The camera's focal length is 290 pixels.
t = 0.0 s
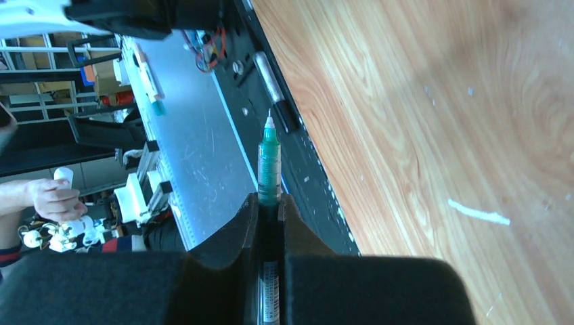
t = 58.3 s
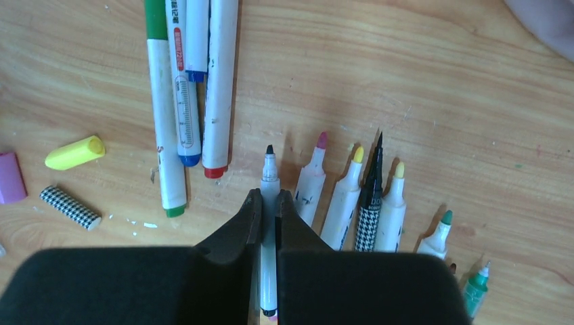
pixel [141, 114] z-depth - 16 cm
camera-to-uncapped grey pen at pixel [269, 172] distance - 13 cm
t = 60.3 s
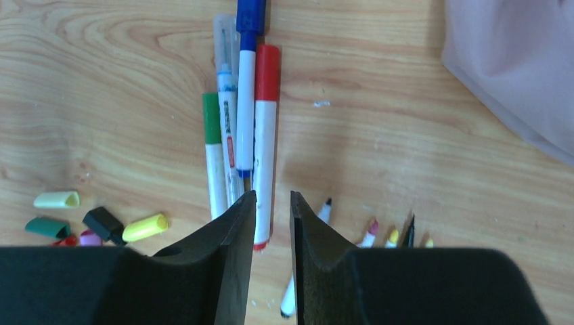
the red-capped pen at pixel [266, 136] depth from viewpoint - 17 cm
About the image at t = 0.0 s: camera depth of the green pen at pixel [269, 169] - 12 cm
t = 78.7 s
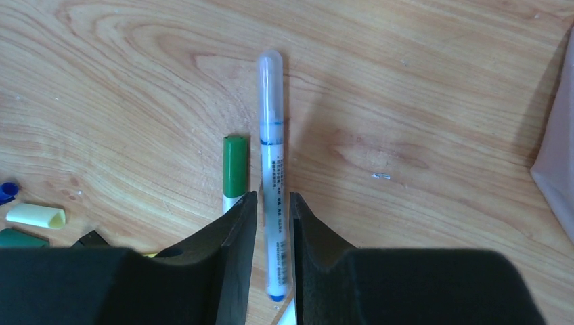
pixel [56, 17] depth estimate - 15 cm
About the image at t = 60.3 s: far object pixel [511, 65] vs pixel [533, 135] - Pixel [533, 135]
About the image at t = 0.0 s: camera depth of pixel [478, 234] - 18 cm
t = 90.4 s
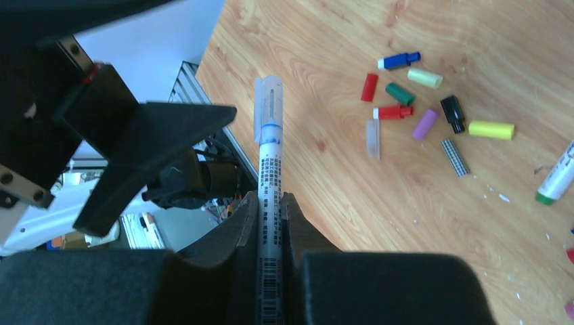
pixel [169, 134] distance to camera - 20 cm
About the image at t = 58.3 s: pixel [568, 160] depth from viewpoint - 13 cm
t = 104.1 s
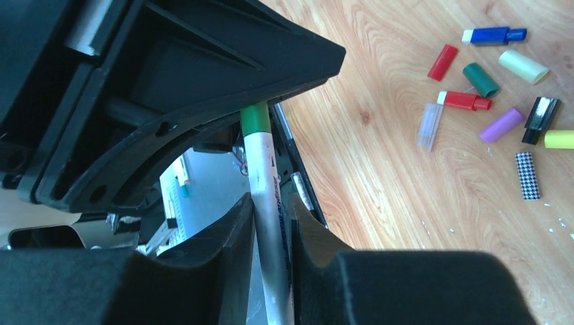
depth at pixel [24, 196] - 9 cm
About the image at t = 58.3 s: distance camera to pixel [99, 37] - 15 cm
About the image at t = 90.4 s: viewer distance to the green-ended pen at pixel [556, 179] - 21 cm
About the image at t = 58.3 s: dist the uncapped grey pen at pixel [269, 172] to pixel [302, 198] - 3 cm
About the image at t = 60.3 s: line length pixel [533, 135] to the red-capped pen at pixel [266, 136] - 13 cm
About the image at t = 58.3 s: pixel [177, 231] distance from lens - 17 cm
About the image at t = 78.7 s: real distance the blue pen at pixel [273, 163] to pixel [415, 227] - 8 cm
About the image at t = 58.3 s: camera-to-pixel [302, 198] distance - 15 cm
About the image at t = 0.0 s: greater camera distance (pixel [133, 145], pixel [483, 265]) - Pixel [133, 145]
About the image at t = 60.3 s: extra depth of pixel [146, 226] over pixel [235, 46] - 3 cm
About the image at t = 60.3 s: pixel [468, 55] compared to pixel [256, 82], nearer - Pixel [468, 55]
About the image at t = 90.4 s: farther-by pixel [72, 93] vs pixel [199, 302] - 12 cm
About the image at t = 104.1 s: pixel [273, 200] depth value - 12 cm
